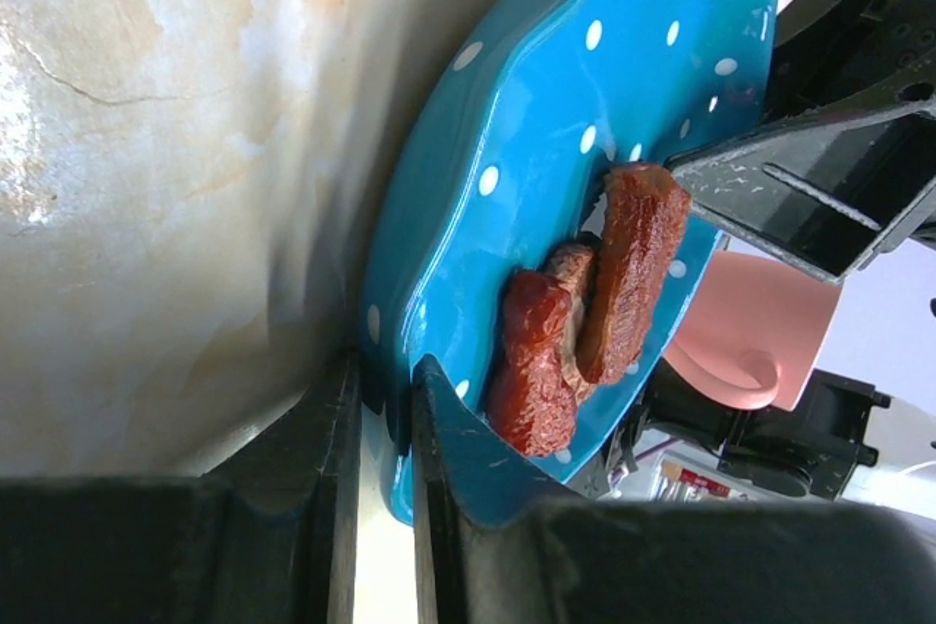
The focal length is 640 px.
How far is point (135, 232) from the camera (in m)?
0.095
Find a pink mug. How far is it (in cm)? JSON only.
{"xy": [744, 344], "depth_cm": 34.5}
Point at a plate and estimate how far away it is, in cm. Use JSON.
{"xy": [607, 73], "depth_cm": 17.0}
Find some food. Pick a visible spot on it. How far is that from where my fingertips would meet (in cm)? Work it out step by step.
Where the fingertips would meet: pixel (382, 369), depth: about 14.9 cm
Food: pixel (649, 202), depth: about 17.8 cm
Forward = object depth - fingertip depth = 17.8 - 14.9 = 2.9 cm
Right of the fingertips: about 7.5 cm
Down from the fingertips: about -4.3 cm
Distance = sqrt(forward^2 + right^2 + down^2) = sqrt(2.9^2 + 7.5^2 + (-4.3)^2) = 9.1 cm
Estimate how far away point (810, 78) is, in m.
0.243
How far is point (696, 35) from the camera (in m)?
0.186
